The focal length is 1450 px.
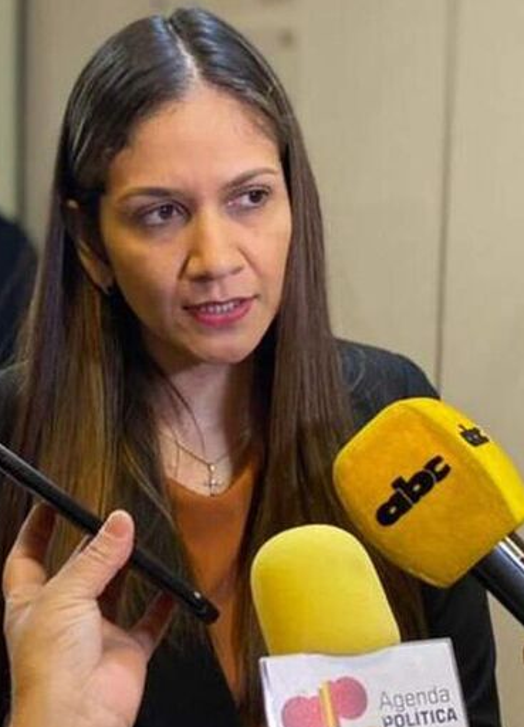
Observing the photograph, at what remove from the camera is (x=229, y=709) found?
1.15 meters

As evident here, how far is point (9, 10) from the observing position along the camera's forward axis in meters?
4.23

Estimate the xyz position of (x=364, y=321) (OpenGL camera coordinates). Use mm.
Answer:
(200, 82, -2848)

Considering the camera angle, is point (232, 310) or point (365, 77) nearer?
point (232, 310)

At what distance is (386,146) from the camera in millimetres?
2829

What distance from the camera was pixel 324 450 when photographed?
1.28m

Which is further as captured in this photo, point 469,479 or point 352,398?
point 352,398

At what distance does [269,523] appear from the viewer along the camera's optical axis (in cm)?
124

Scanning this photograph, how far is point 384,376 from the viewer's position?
1382mm

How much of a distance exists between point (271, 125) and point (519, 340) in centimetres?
142

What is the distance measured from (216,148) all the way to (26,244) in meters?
2.80

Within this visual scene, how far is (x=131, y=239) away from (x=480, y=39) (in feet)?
5.22

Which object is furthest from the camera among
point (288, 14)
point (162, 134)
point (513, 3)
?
point (288, 14)

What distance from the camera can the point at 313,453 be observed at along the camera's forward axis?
128 cm

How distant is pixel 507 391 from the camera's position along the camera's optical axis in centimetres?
259

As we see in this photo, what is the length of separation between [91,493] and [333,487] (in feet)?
0.69

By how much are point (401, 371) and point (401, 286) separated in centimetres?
140

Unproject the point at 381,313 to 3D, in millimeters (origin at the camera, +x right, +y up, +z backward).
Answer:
(231, 97, -2822)

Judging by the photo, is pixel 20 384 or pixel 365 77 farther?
pixel 365 77

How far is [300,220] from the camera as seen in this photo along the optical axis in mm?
1278

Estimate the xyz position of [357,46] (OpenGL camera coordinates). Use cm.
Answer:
(19, 63, -292)

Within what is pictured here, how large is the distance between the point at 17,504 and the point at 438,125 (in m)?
1.68

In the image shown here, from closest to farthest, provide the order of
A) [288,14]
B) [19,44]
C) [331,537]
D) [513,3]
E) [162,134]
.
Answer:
[331,537]
[162,134]
[513,3]
[288,14]
[19,44]
